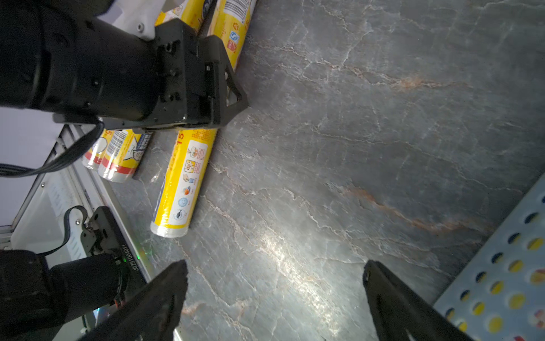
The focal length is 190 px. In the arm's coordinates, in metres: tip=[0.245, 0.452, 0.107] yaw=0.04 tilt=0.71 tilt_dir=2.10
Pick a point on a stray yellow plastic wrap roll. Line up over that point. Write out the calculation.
Stray yellow plastic wrap roll: pixel (230, 25)
Going straight down, the gripper lands at: (310, 239)
Offset right in the picture ≈ -0.077 m
Offset up in the picture ≈ 0.209 m
Picture right, in the arm's axes = (cos(yaw), sin(yaw)) = (cos(0.04), sin(0.04)) = (0.999, 0.040)
Picture up, in the arm's axes = (-sin(yaw), cos(yaw)) = (-0.040, 0.999)
Move = offset right · picture right + offset up · picture up = -0.077 · (0.999, 0.040) + 0.209 · (-0.040, 0.999) = (-0.085, 0.206) m
New position = tip + move = (0.245, 0.452) + (-0.085, 0.206) = (0.160, 0.658) m
Distance to move = √((-0.085)² + 0.206²) = 0.223 m
Lined up before the move (within 0.02 m)? 0.223 ≥ 0.02, so no
